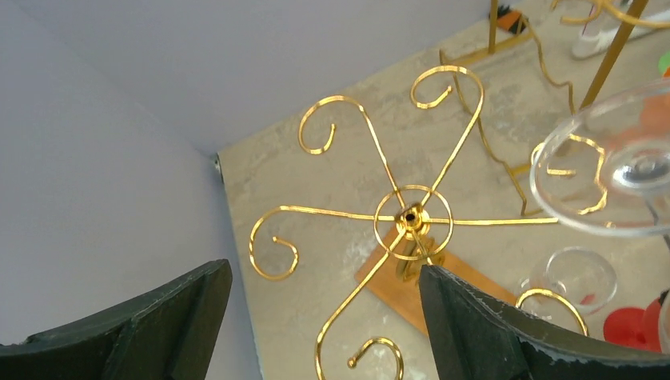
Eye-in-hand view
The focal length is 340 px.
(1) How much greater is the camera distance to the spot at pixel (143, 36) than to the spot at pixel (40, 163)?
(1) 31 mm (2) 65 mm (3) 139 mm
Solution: (3) 139 mm
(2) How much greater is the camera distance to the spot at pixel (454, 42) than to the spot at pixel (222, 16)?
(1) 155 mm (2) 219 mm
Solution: (1) 155 mm
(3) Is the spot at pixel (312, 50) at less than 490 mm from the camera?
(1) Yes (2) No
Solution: (2) No
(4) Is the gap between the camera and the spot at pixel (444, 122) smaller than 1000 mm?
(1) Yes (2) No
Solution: (1) Yes
